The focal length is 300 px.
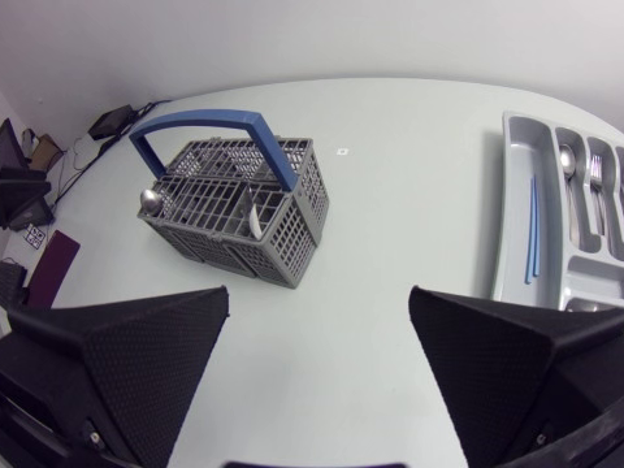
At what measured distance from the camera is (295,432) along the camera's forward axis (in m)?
0.273

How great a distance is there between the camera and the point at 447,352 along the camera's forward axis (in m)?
0.082

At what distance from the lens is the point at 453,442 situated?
22.2 centimetres

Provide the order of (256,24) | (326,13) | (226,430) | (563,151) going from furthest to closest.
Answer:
1. (256,24)
2. (326,13)
3. (563,151)
4. (226,430)

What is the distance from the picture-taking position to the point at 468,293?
12.04 inches

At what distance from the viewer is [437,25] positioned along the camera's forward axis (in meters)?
0.452

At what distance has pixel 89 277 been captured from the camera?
499 millimetres

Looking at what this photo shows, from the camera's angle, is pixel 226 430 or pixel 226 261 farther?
pixel 226 261

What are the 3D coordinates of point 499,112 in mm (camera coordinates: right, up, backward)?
(359, 230, -448)

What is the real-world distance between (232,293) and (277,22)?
595 mm

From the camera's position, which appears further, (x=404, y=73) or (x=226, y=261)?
(x=404, y=73)

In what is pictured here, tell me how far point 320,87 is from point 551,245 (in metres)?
0.577

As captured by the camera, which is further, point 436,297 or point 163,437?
point 436,297

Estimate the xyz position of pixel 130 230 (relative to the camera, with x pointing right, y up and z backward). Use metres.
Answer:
(-0.380, 0.002, -0.536)

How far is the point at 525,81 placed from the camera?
1.525 feet

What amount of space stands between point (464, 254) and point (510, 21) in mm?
492

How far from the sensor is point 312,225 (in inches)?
14.19

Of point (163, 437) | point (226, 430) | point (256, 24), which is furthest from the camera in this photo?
point (256, 24)

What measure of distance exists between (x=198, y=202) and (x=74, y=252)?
20.69 inches

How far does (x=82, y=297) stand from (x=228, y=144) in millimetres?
459

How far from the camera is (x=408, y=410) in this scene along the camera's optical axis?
0.843 ft

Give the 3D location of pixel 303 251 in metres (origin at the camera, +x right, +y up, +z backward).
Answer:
(-0.010, -0.021, -0.361)

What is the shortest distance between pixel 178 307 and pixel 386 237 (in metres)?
0.330
